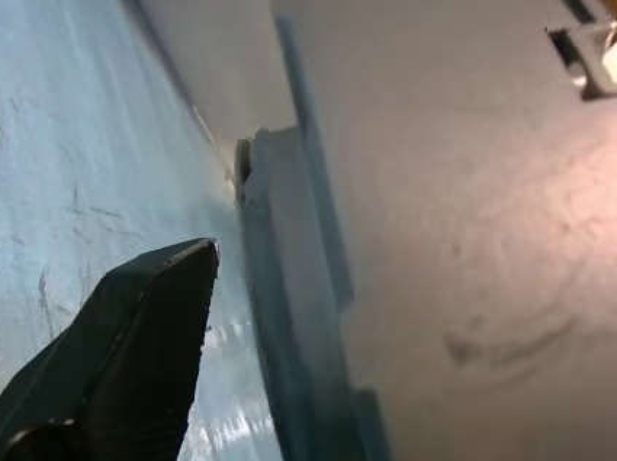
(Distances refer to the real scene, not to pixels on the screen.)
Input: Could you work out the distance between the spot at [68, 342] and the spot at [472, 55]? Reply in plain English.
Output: approx 6 centimeters
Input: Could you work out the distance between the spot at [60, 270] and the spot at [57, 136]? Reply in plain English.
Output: approx 8 centimeters
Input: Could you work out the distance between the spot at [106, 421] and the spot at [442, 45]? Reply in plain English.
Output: approx 6 centimeters
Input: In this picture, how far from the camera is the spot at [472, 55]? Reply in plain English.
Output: I'd say 6 centimeters.
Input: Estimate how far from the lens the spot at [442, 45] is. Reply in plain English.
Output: Its depth is about 6 centimeters.
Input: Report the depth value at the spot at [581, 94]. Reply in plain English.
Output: 6 centimeters or so.
